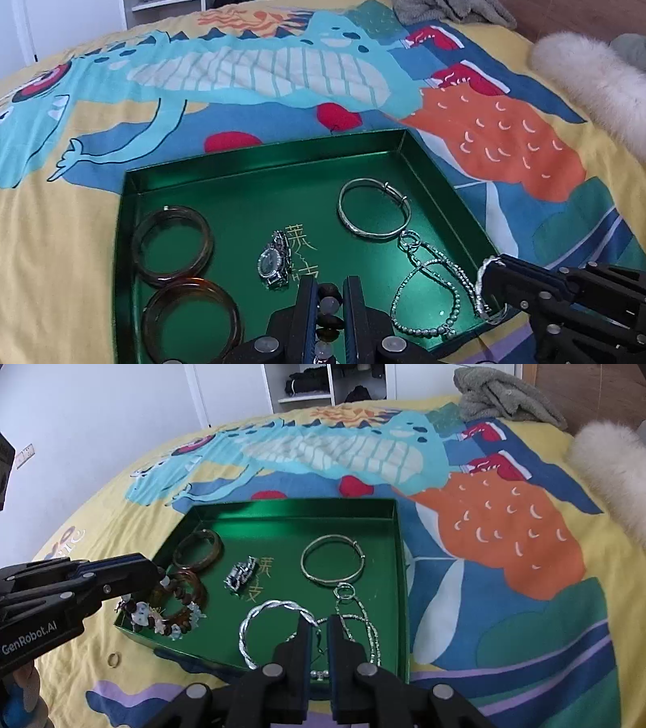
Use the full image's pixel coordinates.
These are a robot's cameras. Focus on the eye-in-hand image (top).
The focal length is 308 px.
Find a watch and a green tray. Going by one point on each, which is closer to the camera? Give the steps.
Watch: at (274, 260), depth ~ 22.6 cm
Green tray: at (268, 158), depth ~ 29.6 cm
Depths: 22.6 < 29.6
Closer: watch
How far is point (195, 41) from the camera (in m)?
0.545
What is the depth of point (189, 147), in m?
0.313
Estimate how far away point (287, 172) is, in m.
0.305
